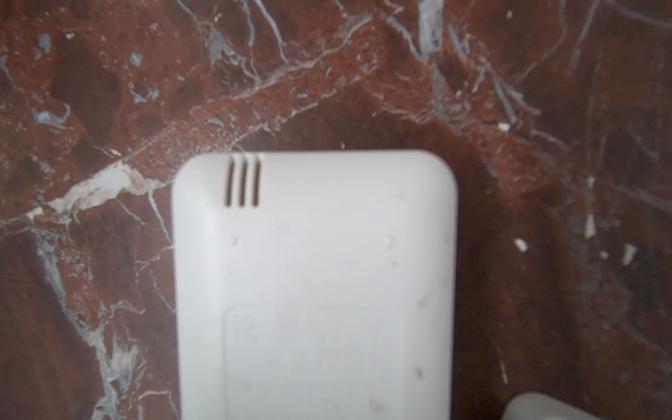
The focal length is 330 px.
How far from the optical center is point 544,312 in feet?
0.311

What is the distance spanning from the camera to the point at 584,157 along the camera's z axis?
0.311 feet

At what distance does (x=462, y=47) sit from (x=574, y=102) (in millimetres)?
33

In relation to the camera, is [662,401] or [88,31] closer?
[662,401]

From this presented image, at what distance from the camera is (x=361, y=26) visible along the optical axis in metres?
0.102

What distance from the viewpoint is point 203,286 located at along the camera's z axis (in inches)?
2.50

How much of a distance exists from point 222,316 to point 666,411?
115 mm

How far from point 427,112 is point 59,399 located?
156 millimetres

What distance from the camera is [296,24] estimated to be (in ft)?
0.342

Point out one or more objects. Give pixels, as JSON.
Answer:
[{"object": "white remote", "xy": [315, 309]}]

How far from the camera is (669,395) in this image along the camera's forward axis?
91 mm

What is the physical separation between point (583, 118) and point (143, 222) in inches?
5.30

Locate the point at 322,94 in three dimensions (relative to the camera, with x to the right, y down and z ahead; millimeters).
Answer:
(-5, -33, 103)

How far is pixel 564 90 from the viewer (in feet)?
0.315

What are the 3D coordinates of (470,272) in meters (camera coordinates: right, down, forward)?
(0.038, 0.017, 0.097)

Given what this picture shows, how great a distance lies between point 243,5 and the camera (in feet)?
0.348
